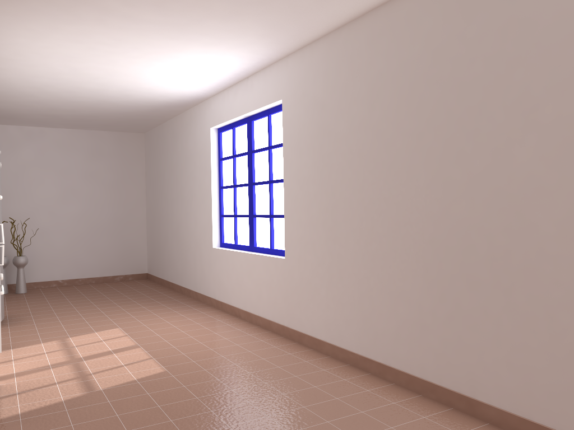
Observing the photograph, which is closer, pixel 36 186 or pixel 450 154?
pixel 450 154

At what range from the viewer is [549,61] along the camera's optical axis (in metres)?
2.32

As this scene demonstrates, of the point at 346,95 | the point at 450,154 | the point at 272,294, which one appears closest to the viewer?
the point at 450,154

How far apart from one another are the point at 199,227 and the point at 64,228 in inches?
113

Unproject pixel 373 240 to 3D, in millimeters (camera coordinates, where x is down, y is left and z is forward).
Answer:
(176, -596, 3421)

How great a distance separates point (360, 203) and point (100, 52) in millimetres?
2535

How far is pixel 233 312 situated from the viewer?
17.9 feet

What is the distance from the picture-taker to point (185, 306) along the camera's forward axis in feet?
19.7

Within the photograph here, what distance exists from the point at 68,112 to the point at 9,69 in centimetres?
202

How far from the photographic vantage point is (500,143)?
2550mm

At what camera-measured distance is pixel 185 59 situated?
4.39 meters

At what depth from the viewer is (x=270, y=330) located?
186 inches

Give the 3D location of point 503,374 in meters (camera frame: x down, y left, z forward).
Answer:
(0.82, -1.12, 2.57)

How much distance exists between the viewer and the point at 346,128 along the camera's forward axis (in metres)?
3.65

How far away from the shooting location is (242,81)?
5.14m

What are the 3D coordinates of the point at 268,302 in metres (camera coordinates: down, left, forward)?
(0.83, 0.17, 4.76)

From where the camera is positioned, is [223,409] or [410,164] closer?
[223,409]

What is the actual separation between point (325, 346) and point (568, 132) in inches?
94.7

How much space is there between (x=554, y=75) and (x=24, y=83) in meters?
4.87

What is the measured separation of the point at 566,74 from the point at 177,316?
4422 mm

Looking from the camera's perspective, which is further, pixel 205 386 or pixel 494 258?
pixel 205 386

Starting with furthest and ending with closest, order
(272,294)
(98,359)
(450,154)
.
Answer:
1. (272,294)
2. (98,359)
3. (450,154)

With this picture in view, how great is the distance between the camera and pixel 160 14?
3.38m
